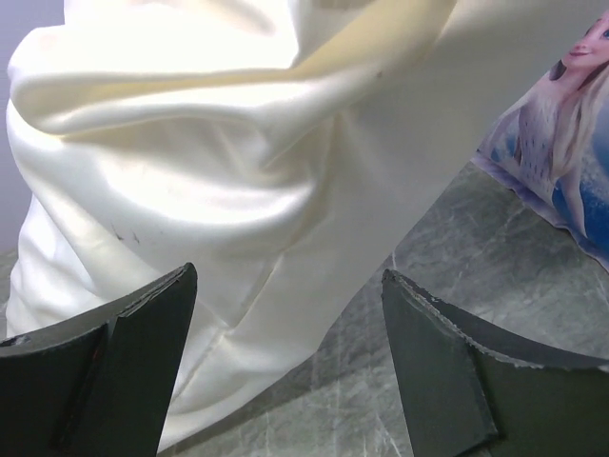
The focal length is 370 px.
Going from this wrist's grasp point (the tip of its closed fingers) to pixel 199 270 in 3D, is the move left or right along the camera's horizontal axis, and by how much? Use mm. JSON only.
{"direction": "left", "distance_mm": 46}

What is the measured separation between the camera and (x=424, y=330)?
9.8 cm

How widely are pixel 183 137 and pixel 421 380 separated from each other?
0.116 m

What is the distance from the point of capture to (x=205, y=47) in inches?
4.39

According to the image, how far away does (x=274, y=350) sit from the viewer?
0.253 metres

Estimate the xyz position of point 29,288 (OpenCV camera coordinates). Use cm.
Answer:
(-21.0, 4.4, 28.2)

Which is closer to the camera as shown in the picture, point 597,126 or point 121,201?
point 121,201

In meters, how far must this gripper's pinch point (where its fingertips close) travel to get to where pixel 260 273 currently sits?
0.042

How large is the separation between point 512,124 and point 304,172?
0.464 m

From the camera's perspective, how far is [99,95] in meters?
0.134

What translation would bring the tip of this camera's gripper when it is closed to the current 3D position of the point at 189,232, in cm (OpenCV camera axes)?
(-4.2, -1.7, 0.8)

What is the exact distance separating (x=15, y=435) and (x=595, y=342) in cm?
49.1

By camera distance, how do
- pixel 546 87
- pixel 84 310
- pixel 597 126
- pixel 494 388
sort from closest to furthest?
pixel 494 388, pixel 84 310, pixel 597 126, pixel 546 87

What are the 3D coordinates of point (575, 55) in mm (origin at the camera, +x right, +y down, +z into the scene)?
(302, -194, 409)

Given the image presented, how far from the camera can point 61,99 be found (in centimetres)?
14.2

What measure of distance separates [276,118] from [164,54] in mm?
45

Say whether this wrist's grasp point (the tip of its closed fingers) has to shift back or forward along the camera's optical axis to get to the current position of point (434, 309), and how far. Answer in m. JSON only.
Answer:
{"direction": "back", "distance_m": 0.050}

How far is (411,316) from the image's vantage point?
4.34 inches

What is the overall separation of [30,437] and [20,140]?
15.9cm

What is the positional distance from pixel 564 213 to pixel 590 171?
0.257 ft

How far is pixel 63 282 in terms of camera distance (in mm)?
259

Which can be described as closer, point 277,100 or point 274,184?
point 277,100

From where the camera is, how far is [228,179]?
0.146 meters

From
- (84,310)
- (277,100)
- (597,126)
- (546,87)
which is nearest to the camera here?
(277,100)

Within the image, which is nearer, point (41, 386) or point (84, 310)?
point (41, 386)

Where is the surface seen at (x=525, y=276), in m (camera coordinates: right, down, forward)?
(0.278, 0.057, 0.461)

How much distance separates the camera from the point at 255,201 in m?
0.147
